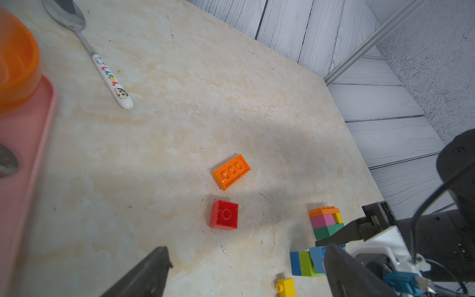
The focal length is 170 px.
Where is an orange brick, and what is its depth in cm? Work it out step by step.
Position in the image: (233, 170)
Opposite edges: (226, 163), (237, 180)
Apparent size = √((237 − 226)² + (180 − 163)²) = 20 px
True size ≈ 3.1 cm
Depth = focal length × true size ÷ apparent size = 170 × 3.1 ÷ 20 = 26.4 cm
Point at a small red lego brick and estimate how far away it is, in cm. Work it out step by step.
Position in the image: (225, 209)
Opposite edges: (211, 213), (237, 216)
Apparent size = √((237 − 211)² + (216 − 213)²) = 26 px
True size ≈ 3.6 cm
Depth = focal length × true size ÷ apparent size = 170 × 3.6 ÷ 26 = 23.5 cm
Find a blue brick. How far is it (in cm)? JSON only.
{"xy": [294, 254], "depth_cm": 26.9}
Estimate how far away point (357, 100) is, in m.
0.712
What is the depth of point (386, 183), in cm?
63.0
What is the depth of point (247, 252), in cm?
23.7
